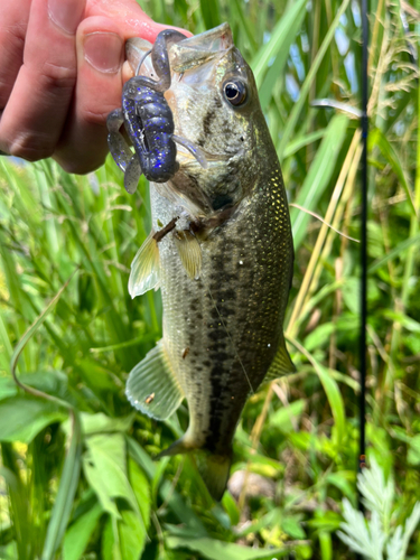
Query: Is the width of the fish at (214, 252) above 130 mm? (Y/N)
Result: N
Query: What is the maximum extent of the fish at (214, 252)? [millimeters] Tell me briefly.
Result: Probably 189 mm.
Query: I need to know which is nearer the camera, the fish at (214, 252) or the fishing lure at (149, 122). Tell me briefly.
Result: The fishing lure, it seems.
